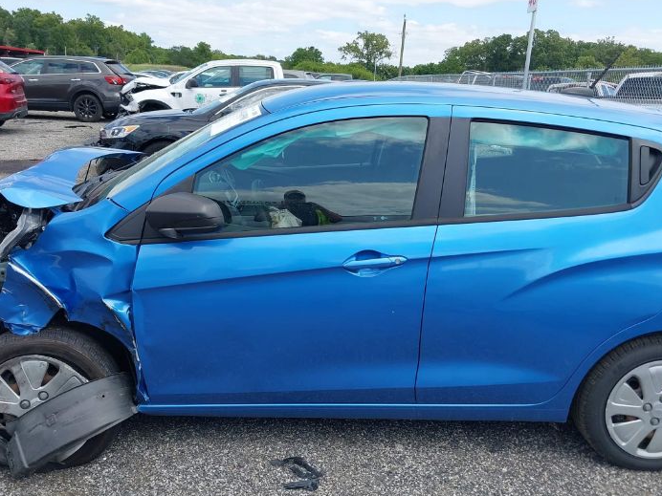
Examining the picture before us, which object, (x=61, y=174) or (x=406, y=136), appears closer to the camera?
(x=406, y=136)

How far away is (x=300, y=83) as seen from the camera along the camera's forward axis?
352 inches

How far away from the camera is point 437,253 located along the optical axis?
2586 millimetres

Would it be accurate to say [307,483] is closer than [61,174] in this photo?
Yes

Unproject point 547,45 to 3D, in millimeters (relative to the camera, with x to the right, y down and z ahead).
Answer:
(18166, -17015, 53549)

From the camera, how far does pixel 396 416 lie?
285 centimetres

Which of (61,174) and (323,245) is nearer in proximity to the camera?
(323,245)

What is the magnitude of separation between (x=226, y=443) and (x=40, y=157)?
364 inches

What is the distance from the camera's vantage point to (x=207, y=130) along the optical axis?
3.17 meters

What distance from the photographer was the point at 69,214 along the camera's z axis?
2777mm

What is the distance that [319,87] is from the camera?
318 centimetres

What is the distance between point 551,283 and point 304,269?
100 centimetres

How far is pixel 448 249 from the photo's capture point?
259 centimetres

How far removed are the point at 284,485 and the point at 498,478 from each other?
930mm

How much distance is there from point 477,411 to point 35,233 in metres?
2.08

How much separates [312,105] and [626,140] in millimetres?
1359

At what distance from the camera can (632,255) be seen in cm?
262

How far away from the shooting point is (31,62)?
53.8ft

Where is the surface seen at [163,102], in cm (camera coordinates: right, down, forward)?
(-340, -295, 1292)

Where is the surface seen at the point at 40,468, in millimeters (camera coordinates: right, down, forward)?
(-1236, 940, 2757)

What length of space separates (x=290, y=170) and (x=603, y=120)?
137 centimetres
